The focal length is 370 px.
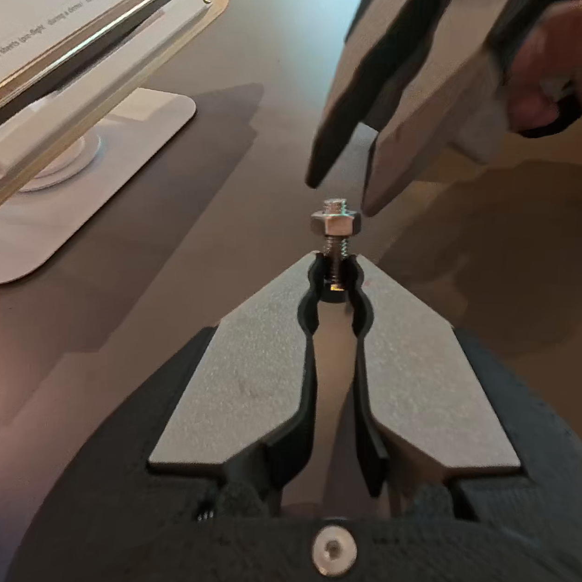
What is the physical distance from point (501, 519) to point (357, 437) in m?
0.121

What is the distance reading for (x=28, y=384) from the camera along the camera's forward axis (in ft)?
0.754

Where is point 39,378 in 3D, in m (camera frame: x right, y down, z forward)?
(-0.138, 0.050, 0.231)

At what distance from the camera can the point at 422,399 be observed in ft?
0.239

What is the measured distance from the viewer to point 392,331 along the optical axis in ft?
0.298

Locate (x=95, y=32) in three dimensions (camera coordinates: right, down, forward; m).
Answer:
(-0.109, -0.148, 0.232)

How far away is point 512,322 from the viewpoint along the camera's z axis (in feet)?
0.612

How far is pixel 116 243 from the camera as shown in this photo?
0.919 feet

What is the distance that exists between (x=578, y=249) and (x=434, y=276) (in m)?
0.087

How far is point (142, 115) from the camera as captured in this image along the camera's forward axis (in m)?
0.363

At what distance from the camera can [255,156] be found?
12.11 inches

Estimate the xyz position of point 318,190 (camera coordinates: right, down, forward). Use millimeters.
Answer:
(23, -72, 272)

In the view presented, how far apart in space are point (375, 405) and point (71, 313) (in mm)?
235

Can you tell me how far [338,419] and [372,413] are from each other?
0.381ft

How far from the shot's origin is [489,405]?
7.0 centimetres

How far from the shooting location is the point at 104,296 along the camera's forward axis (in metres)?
0.255
